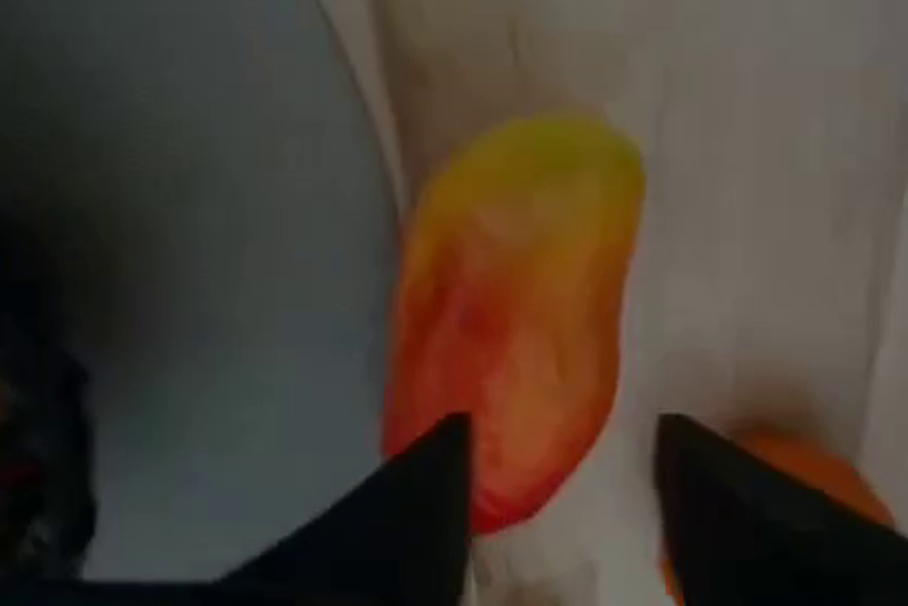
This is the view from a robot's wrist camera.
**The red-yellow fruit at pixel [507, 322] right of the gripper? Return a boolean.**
False

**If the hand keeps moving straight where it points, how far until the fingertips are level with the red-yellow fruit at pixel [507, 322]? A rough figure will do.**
Approx. 2in.

